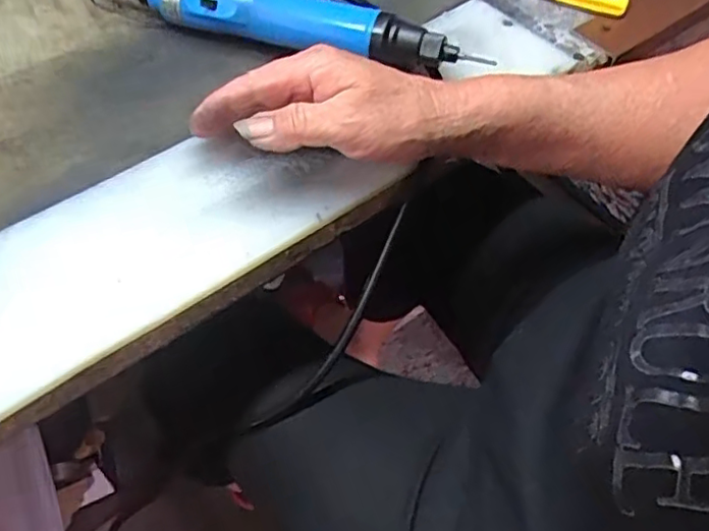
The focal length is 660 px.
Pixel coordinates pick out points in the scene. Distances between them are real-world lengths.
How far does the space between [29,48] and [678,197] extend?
15.56 inches

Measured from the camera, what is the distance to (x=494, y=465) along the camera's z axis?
1.052ft

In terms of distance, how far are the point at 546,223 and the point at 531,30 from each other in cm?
14.3

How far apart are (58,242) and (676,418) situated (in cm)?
28.3

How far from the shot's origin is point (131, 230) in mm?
332

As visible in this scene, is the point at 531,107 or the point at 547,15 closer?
the point at 531,107

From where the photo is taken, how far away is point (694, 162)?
0.895ft

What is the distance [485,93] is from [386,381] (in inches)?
7.77

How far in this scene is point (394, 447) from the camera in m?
0.39

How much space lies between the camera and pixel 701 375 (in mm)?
213

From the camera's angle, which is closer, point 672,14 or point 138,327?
point 138,327

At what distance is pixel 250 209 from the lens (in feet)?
1.14

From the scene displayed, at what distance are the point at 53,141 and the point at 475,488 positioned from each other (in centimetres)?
30.1

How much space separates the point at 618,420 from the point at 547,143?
169 mm

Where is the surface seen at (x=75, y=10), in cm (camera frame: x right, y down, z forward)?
(-19.1, -17.5, 43.8)

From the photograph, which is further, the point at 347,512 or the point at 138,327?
the point at 347,512

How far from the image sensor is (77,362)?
0.29 meters

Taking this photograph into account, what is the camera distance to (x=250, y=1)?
0.41 meters

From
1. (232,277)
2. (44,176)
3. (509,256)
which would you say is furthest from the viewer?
(509,256)

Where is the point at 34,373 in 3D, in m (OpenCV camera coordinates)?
(-0.142, 0.048, 0.288)

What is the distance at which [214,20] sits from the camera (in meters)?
0.41

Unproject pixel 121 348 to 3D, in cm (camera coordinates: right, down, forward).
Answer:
(-10.9, 3.9, 30.5)

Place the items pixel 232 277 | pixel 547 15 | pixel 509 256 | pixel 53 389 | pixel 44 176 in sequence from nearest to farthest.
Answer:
1. pixel 53 389
2. pixel 232 277
3. pixel 44 176
4. pixel 547 15
5. pixel 509 256
